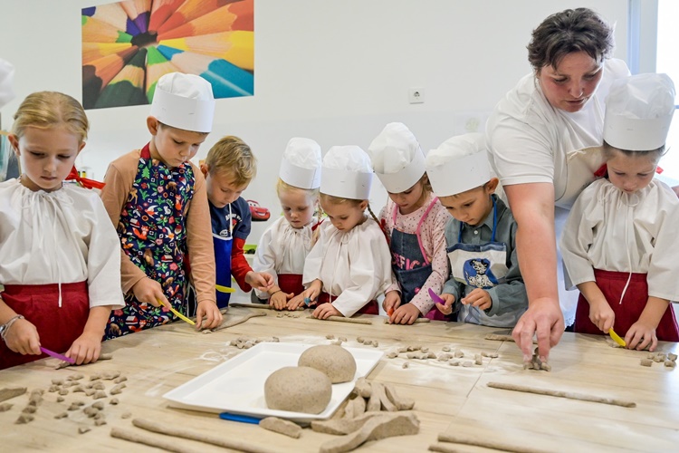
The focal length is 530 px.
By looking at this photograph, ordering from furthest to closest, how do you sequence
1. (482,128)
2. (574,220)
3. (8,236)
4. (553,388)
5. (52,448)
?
(482,128) → (574,220) → (8,236) → (553,388) → (52,448)

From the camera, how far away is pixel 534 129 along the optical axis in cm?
151

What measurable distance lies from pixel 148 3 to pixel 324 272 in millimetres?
2806

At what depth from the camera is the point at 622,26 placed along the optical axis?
2.64m

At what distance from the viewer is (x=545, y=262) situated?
1.29m

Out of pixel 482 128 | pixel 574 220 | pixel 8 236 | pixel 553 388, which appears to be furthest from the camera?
pixel 482 128

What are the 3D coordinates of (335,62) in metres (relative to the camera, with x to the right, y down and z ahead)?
(-0.02, -0.99, 3.23)

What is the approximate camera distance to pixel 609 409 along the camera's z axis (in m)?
0.91

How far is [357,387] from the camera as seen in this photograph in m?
0.98

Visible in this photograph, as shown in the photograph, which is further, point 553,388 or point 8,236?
point 8,236

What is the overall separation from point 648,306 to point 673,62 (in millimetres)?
1931

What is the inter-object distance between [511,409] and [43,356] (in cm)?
110

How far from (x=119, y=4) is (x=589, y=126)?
11.5 ft

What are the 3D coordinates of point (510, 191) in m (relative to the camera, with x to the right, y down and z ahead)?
(0.47, -0.10, 1.46)

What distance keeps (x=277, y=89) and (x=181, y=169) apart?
6.08ft

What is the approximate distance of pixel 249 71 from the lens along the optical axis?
11.4 feet

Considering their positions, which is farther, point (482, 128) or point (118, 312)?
point (482, 128)

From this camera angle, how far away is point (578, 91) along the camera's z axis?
4.55 feet

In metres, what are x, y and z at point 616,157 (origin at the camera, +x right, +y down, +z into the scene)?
(0.72, -0.18, 1.38)

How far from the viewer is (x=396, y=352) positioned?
1.26 m

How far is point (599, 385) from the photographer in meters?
1.04

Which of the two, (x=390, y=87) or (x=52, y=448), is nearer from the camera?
(x=52, y=448)

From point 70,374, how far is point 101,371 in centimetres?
6
